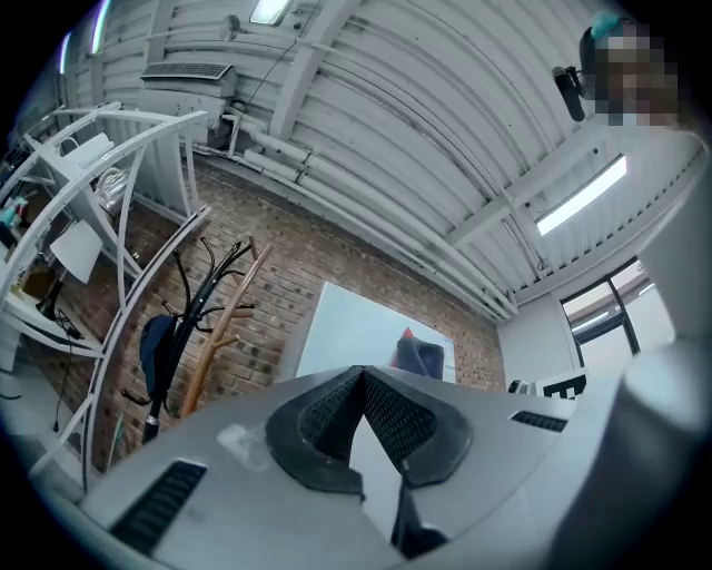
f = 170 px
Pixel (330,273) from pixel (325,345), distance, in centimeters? Around 89.1 centimeters.
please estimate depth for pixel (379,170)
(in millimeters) Around 1328 millimeters.
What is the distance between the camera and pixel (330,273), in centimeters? Around 117.5 centimeters.
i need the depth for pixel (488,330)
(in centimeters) Around 220.9 centimeters.
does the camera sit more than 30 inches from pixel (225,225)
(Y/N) Y.
